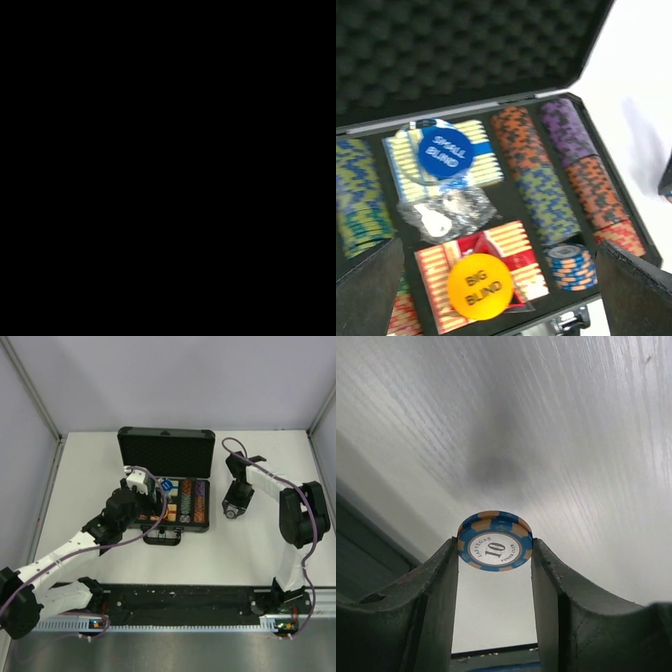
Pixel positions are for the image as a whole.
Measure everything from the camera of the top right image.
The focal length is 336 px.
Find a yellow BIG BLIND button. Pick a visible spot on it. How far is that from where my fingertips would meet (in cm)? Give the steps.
Where the fingertips would meet: pixel (496, 249), depth ≈ 14.9 cm
Yellow BIG BLIND button: pixel (480, 287), depth ≈ 24.7 cm
Forward = object depth - fingertip depth = 24.7 - 14.9 = 9.8 cm
Right of the fingertips ≈ -1.1 cm
Down from the fingertips ≈ 4.1 cm
Distance = √(forward² + right² + down²) = √(9.8² + (-1.1)² + 4.1²) = 10.7 cm
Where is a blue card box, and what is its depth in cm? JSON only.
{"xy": [485, 168], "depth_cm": 29.9}
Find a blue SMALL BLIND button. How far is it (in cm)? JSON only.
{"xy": [445, 151], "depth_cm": 28.4}
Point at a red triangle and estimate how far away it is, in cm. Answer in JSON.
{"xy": [472, 247], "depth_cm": 27.1}
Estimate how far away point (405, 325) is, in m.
0.238
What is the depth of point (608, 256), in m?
0.131
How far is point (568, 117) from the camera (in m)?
0.327
